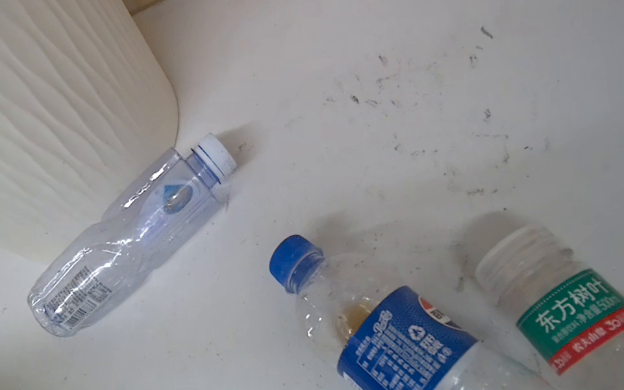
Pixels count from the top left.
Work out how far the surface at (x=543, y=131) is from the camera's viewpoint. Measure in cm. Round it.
32 centimetres
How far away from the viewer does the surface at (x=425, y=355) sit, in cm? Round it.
21 centimetres
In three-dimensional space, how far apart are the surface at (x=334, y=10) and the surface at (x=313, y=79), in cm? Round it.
7 centimetres
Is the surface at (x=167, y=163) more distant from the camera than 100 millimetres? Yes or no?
yes
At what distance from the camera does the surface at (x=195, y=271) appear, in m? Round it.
0.32 metres
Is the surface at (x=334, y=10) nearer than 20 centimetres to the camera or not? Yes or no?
no
